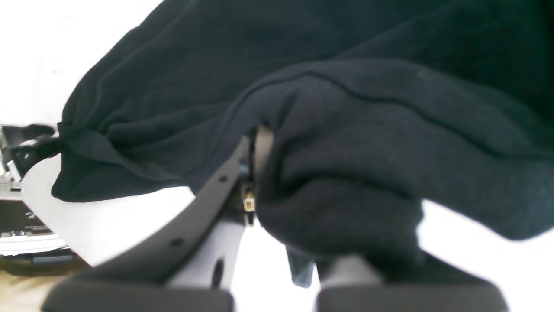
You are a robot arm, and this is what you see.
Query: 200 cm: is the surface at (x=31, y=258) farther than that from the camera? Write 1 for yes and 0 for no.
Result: 0
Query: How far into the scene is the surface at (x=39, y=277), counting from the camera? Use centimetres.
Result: Approx. 70.0 cm.
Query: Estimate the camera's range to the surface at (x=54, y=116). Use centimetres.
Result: Approx. 54.5 cm.
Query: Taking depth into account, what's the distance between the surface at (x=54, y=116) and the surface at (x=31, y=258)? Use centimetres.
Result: Approx. 50.2 cm.
